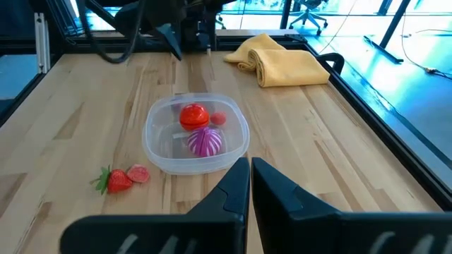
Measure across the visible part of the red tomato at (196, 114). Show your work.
True size ≈ 5.5 cm
Edges: (179, 120), (207, 111)
Apparent size = √((207 − 179)² + (120 − 111)²) = 29 px
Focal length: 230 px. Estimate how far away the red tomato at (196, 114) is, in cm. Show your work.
Depth = focal length × true size / apparent size = 230 × 5.5 / 29 = 43.6 cm
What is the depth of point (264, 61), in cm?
58.9
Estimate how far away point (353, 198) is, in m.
0.355
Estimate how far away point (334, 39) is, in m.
3.394
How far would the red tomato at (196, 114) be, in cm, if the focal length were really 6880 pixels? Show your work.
Depth = focal length × true size / apparent size = 6880 × 5.5 / 29 = 1304.8 cm
